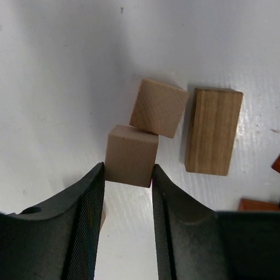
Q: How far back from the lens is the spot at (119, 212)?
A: 19.7 cm
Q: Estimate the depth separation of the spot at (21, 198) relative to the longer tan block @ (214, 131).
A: 4.7 cm
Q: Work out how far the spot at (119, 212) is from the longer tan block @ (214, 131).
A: 10.5 cm
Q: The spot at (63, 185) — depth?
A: 19.5 cm
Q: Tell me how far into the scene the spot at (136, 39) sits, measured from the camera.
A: 15.7 cm
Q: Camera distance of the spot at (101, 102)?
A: 17.2 cm
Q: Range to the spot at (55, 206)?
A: 7.9 cm
